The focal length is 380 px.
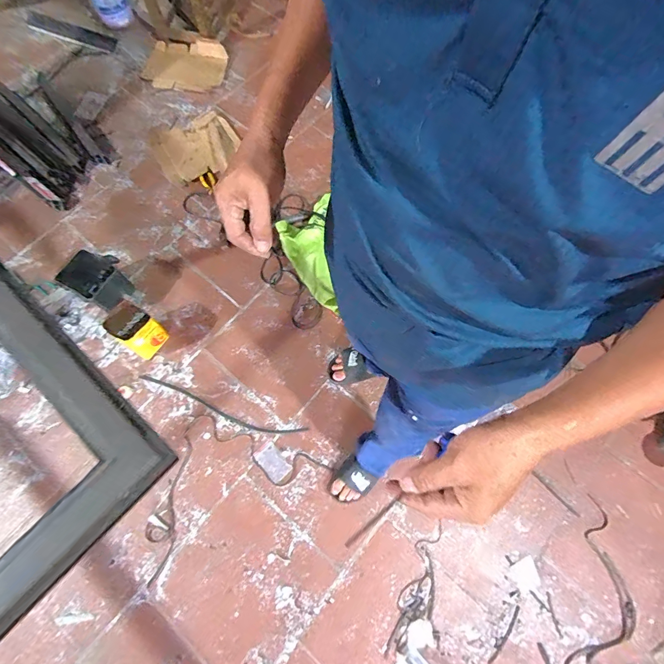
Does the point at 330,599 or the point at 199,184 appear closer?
the point at 330,599

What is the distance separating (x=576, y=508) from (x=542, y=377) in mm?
1019

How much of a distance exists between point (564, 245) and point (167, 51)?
217.8 centimetres

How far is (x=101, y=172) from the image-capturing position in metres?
1.554

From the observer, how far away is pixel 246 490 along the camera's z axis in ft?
3.819

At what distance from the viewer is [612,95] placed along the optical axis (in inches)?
6.09

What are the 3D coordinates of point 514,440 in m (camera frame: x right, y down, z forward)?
(0.152, 0.090, 0.317)

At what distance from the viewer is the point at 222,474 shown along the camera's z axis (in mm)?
1174

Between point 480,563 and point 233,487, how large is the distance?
753 millimetres

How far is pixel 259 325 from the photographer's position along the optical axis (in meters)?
1.333

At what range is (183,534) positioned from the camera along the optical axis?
3.670ft

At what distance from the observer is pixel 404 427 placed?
692mm

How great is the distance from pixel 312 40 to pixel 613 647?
1.525 m

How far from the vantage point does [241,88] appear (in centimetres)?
174.9

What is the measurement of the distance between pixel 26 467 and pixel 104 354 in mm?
395

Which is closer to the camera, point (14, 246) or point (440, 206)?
point (440, 206)

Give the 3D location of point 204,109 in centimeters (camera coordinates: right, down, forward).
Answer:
(-55.3, -96.4, 164.9)

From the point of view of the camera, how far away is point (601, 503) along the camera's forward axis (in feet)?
3.774

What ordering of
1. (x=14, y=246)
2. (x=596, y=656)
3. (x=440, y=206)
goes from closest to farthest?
(x=440, y=206)
(x=596, y=656)
(x=14, y=246)

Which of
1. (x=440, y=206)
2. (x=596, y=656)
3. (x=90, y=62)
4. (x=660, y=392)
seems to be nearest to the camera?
(x=440, y=206)

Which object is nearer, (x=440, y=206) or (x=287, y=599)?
(x=440, y=206)

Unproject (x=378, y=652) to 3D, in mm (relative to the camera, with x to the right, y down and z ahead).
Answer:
(124, 865, 1028)

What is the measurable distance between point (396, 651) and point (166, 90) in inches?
88.84
